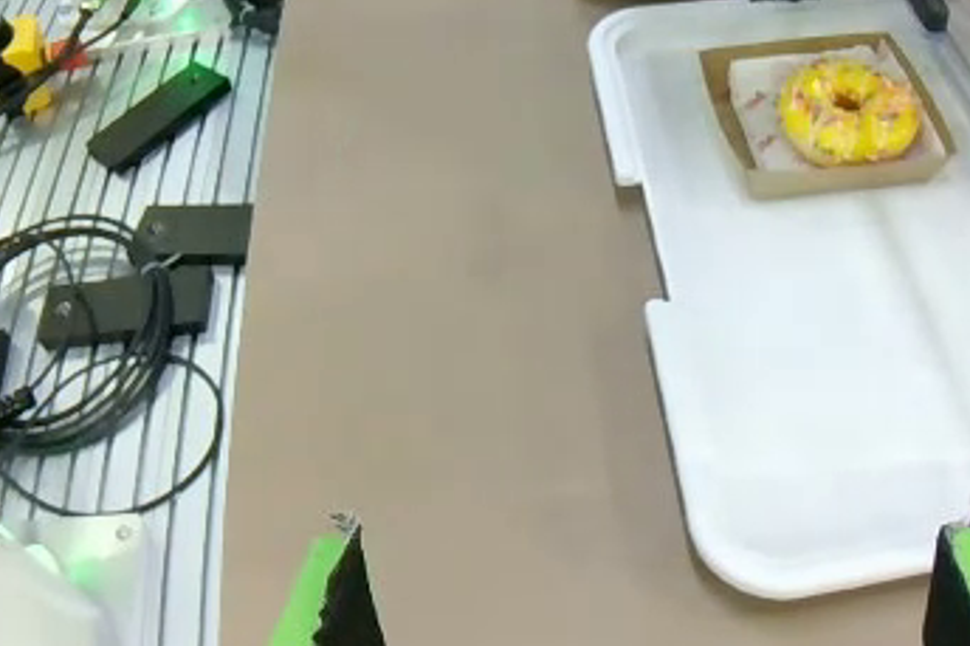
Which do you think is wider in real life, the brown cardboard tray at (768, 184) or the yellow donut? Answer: The brown cardboard tray.
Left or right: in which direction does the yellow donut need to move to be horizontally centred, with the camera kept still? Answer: Left.
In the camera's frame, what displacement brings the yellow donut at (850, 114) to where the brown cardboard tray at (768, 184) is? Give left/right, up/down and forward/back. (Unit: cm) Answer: Left 5.8 centimetres; down 4.8 centimetres; back 1.7 centimetres.
